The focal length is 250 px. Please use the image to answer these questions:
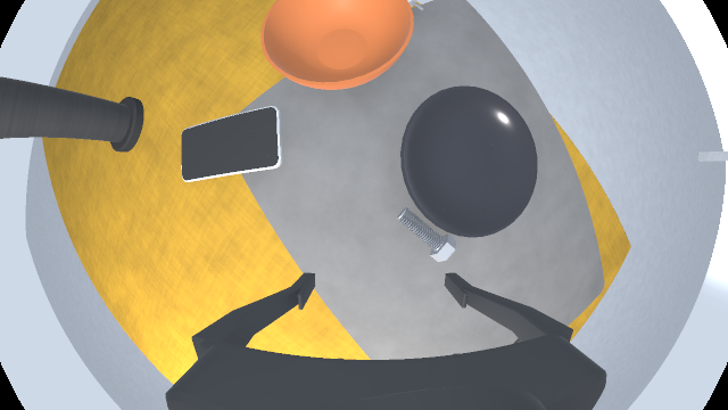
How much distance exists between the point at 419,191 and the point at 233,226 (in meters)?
0.211

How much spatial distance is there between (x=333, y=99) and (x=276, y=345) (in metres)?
0.309

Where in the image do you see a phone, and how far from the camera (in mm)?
(232, 145), 245 mm

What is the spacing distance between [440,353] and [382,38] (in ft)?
1.246

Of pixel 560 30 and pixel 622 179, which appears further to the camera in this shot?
pixel 622 179

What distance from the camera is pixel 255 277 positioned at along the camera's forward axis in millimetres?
266

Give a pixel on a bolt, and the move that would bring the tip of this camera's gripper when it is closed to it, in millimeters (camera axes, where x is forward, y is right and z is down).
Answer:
[429, 236], offset (74, 53, -21)

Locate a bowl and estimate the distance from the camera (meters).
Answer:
(469, 161), 0.240 meters

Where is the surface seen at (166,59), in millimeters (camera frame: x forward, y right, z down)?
(247, -305, -224)

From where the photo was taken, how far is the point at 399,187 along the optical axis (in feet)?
0.820

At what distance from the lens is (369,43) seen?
0.233 m

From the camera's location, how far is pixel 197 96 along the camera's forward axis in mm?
250

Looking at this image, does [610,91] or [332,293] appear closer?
[332,293]

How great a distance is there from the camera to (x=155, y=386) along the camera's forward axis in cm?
113.0

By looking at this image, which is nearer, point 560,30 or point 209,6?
point 209,6

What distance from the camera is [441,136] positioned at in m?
0.239

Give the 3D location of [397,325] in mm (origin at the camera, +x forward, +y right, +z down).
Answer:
(263, 39, 140)

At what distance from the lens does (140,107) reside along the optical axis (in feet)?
0.812

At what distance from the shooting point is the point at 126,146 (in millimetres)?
245

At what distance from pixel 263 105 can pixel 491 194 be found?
271mm
